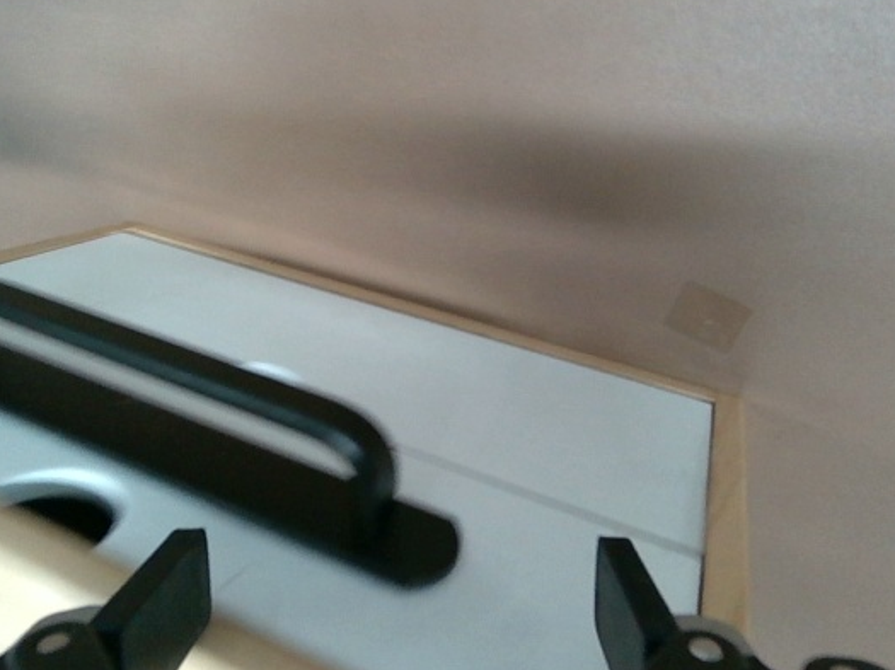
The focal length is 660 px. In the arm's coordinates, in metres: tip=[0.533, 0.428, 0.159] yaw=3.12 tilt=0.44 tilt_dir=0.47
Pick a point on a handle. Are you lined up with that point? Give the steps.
Handle: pixel (307, 415)
Going straight down, the gripper lands at: (407, 547)
Error right in the image ~ -0.026 m
Error up in the image ~ 0.032 m
Image right, in the arm's axes = (cos(yaw), sin(yaw)) = (cos(3.12), sin(3.12)) = (-1.000, 0.022)
Image up, in the arm's axes = (-sin(yaw), cos(yaw)) = (-0.022, -1.000)
Move = error right * image right + error up * image up = -0.026 * (-1.000, 0.022) + 0.032 * (-0.022, -1.000) = (0.025, -0.033) m
New position = tip + move = (0.533, 0.428) + (0.025, -0.033) = (0.558, 0.395) m
Distance to move = sqrt(0.025**2 + (-0.033)**2) = 0.041 m
Lined up (within 0.02 m)? 0.041 >= 0.02, so no
